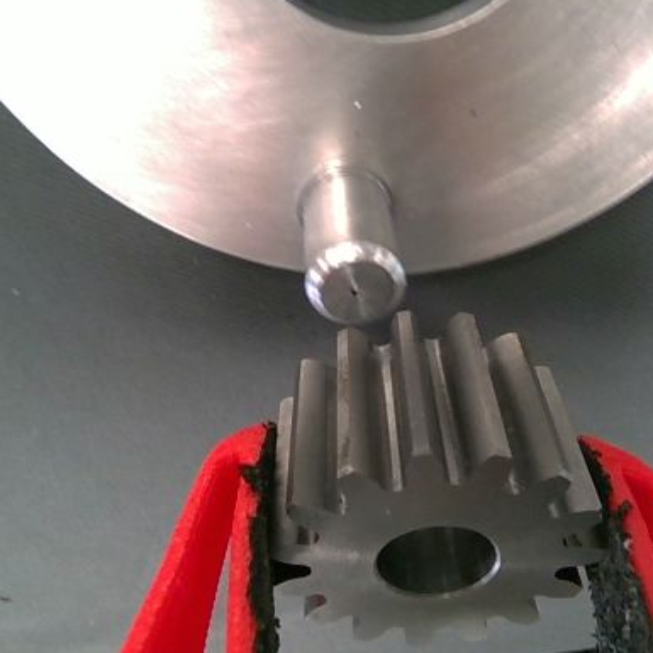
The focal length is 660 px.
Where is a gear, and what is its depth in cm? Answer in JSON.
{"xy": [436, 501], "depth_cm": 7.5}
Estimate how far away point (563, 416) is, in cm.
8.5
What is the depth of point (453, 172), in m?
0.111
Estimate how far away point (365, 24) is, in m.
0.101
